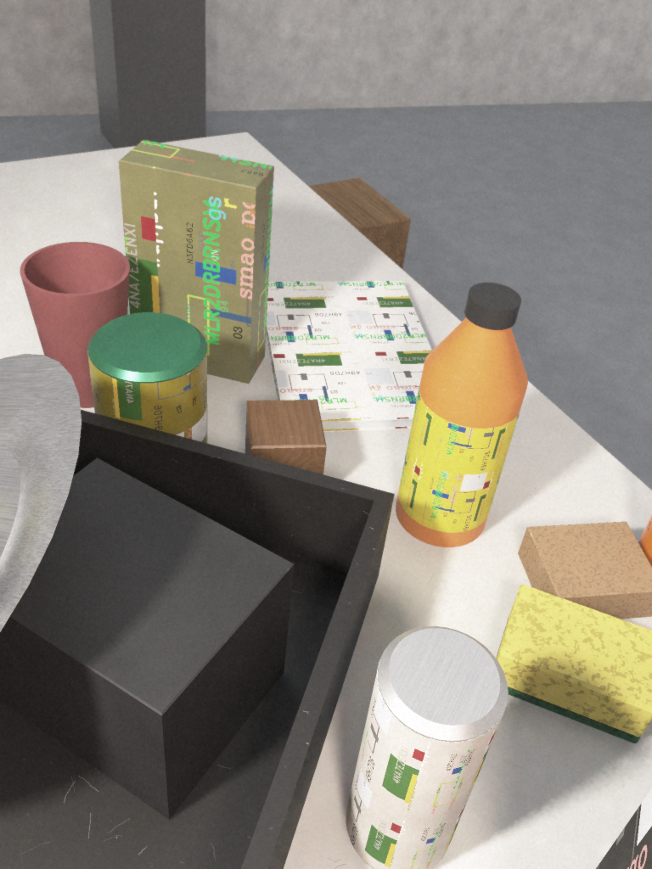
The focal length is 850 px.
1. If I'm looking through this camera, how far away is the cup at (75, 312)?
Approx. 58.5 cm
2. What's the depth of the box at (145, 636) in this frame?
Approx. 38.5 cm
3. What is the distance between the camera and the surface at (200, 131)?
Approx. 268.9 cm
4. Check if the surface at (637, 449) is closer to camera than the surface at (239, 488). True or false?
False
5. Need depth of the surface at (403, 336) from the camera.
Approx. 74.5 cm
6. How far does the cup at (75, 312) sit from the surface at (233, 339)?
Approx. 12.9 cm
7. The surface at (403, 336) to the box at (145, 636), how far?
Approx. 42.8 cm
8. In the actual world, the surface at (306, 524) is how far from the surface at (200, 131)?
Approx. 241.7 cm
